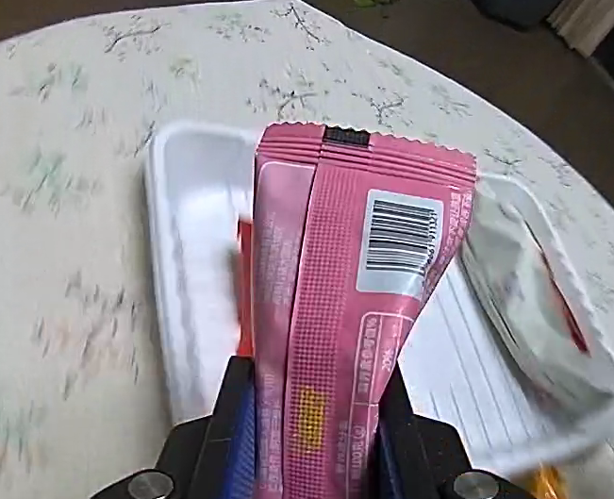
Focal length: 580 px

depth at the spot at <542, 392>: 12.3 inches
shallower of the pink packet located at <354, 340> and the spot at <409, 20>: the pink packet located at <354, 340>
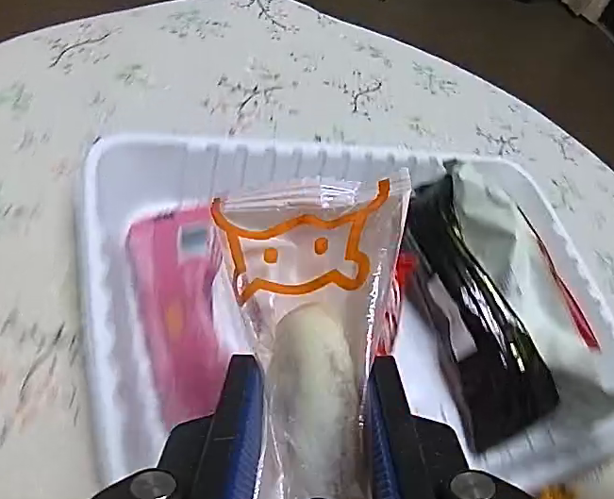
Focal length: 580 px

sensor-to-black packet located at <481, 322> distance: 10.4 inches
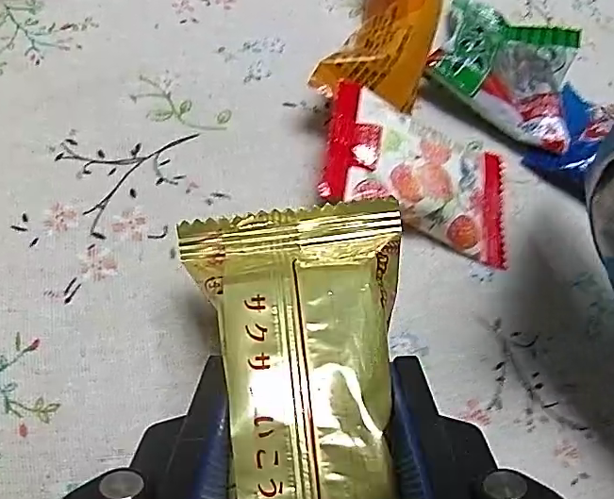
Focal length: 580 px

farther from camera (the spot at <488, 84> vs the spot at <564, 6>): the spot at <564, 6>
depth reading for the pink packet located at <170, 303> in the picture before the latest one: 8.9 inches
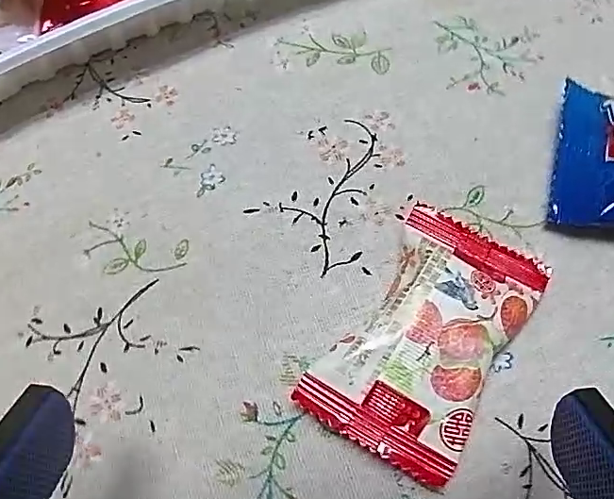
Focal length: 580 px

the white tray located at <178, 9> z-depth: 8.2 inches
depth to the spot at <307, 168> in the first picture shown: 4.6 inches
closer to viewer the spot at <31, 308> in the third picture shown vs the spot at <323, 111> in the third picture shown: the spot at <31, 308> in the third picture shown
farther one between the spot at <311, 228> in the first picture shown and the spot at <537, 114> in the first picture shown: the spot at <537, 114> in the first picture shown
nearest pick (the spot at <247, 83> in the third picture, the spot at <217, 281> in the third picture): the spot at <217, 281> in the third picture
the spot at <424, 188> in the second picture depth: 12.6 inches
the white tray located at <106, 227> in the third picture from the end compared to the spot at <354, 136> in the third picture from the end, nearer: the white tray located at <106, 227> in the third picture from the end
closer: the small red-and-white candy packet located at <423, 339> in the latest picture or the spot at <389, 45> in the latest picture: the small red-and-white candy packet located at <423, 339> in the latest picture
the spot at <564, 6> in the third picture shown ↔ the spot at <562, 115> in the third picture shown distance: 5.1 inches
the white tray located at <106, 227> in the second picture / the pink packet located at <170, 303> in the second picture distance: 1.8 inches
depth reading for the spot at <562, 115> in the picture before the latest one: 8.3 inches
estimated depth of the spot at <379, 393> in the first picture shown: 4.0 inches
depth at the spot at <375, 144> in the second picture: 14.6 inches
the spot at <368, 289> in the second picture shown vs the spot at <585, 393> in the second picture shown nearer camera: the spot at <368, 289> in the second picture shown
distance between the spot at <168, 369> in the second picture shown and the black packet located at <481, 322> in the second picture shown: 5.7 inches
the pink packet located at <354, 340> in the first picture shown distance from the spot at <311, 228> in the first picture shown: 0.9 inches
